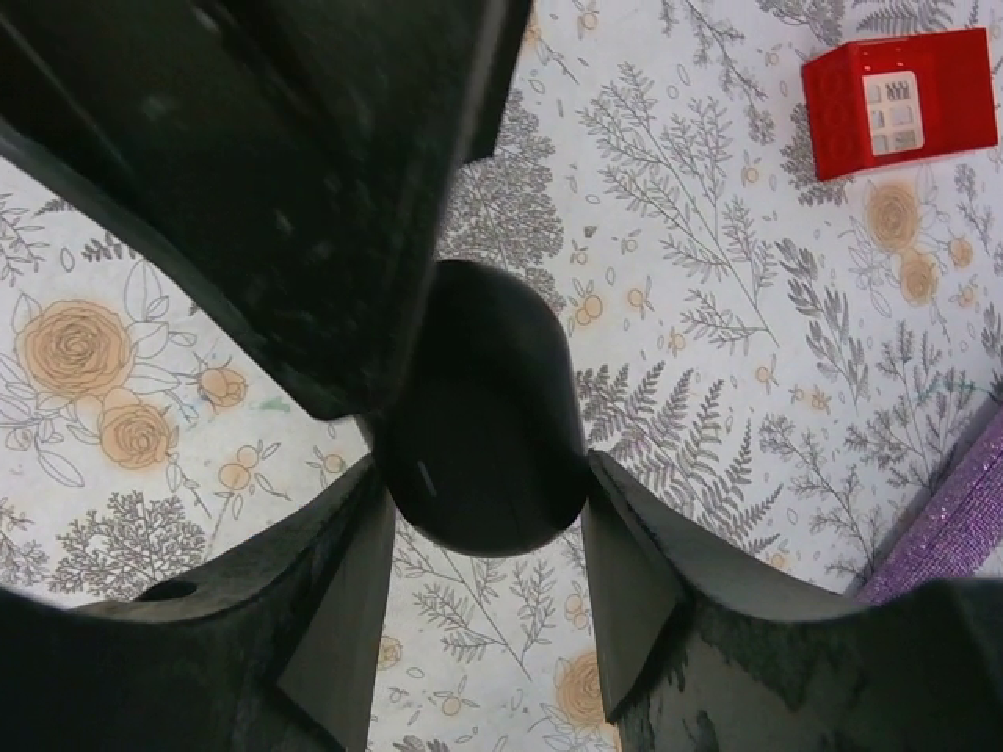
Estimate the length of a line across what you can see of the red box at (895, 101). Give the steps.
Real size: about 10.5 cm
Opposite edges: (809, 115), (992, 87)
Size in the image = sqrt((992 - 809)^2 + (115 - 87)^2) = 185 px
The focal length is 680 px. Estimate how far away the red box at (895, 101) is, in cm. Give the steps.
Distance = focal length * real size / size in the image = 680 * 10.5 / 185 = 38.6 cm
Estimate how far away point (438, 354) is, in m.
0.102
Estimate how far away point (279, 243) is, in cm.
7.0
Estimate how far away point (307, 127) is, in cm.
6.1
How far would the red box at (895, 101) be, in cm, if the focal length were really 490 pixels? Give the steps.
Distance = focal length * real size / size in the image = 490 * 10.5 / 185 = 27.8 cm
